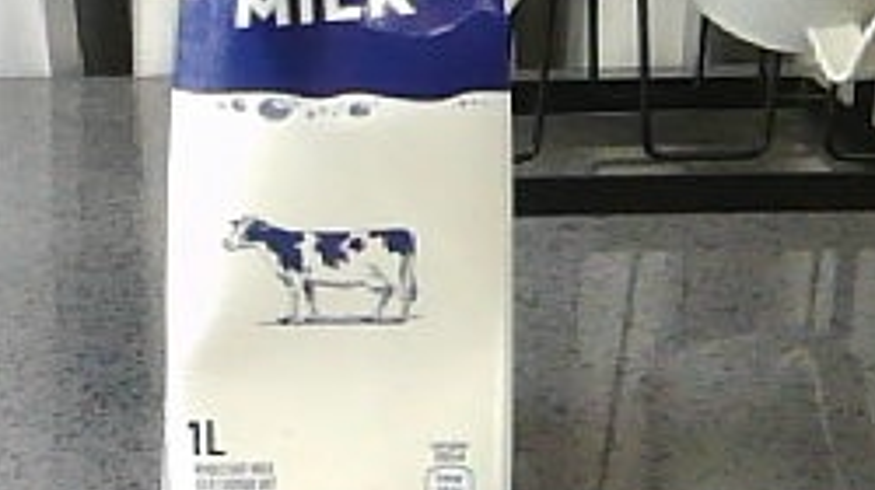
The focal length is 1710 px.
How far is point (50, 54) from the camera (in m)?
0.77
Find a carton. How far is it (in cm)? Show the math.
Pixel: (341, 64)
Endpoints: (172, 71), (507, 76)
Apparent size = sqrt((507 - 172)^2 + (76 - 71)^2) = 335 px
Actual size: about 6.4 cm
Distance = focal length * actual size / apparent size = 1710 * 6.4 / 335 = 32.7 cm
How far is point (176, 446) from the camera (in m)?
0.35
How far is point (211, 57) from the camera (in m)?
0.32
